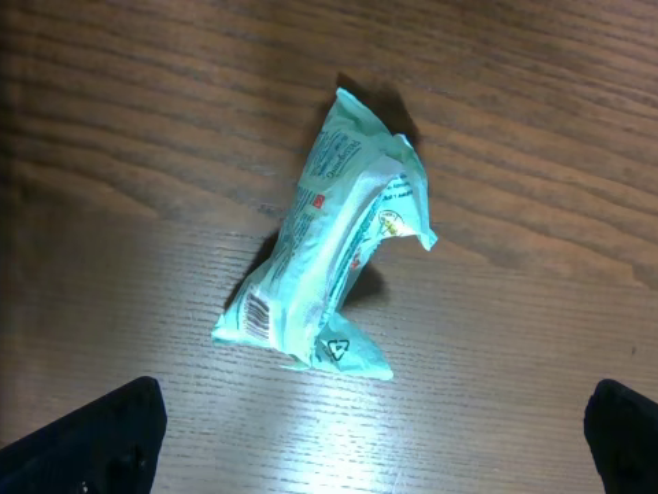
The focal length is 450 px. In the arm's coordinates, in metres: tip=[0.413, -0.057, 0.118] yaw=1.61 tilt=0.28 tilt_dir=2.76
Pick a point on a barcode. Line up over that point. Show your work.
Barcode: at (257, 308)
Where the gripper would land: (346, 293)
Offset right in the image: about -0.035 m
Offset up in the image: about -0.009 m
Image right, in the arm's axes = (cos(yaw), sin(yaw)) = (cos(1.61), sin(1.61)) = (-0.039, 0.999)
Image up, in the arm's axes = (-sin(yaw), cos(yaw)) = (-0.999, -0.039)
Move = offset right * image right + offset up * image up = -0.035 * (-0.039, 0.999) + (-0.009) * (-0.999, -0.039) = (0.010, -0.035) m
New position = tip + move = (0.413, -0.057) + (0.010, -0.035) = (0.423, -0.092) m
Distance to move = sqrt(0.010^2 + (-0.035)^2) = 0.036 m
Lined up before moving (within 0.02 m)? 0.036 >= 0.02, so no
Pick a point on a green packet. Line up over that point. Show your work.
Green packet: at (361, 205)
Where the gripper would land: (346, 293)
Offset right in the image: about 0.005 m
Offset up in the image: about 0.034 m
Image right, in the arm's axes = (cos(yaw), sin(yaw)) = (cos(1.61), sin(1.61)) = (-0.039, 0.999)
Image up, in the arm's axes = (-sin(yaw), cos(yaw)) = (-0.999, -0.039)
Move = offset right * image right + offset up * image up = 0.005 * (-0.039, 0.999) + 0.034 * (-0.999, -0.039) = (-0.034, 0.004) m
New position = tip + move = (0.413, -0.057) + (-0.034, 0.004) = (0.379, -0.053) m
Distance to move = sqrt((-0.034)^2 + 0.004^2) = 0.034 m
Lined up before moving (within 0.02 m)? 0.034 >= 0.02, so no
